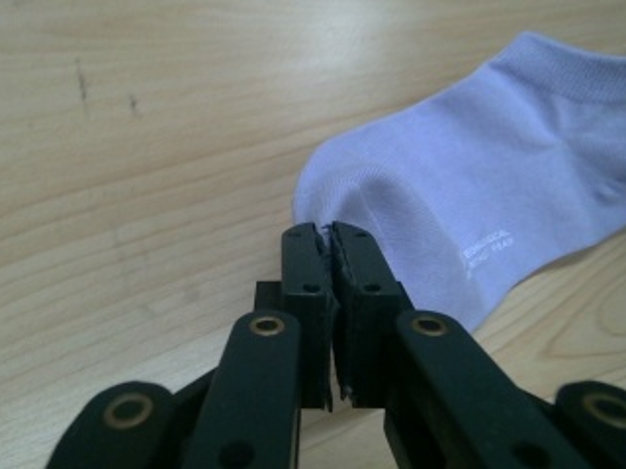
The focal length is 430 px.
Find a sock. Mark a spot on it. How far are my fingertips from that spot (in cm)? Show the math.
Where the fingertips would meet: at (316, 262), depth ≈ 11.4 cm
Sock: at (491, 180), depth ≈ 17.5 cm
Ahead = object depth − fingertip depth = 17.5 − 11.4 = 6.1 cm
Right of the fingertips ≈ 7.8 cm
Down from the fingertips ≈ -3.0 cm
Total distance = √(ahead² + right² + down²) = √(6.1² + 7.8² + (-3.0)²) = 10.3 cm
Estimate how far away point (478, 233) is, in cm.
16.9
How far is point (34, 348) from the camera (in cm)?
13.9
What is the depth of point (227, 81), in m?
0.21
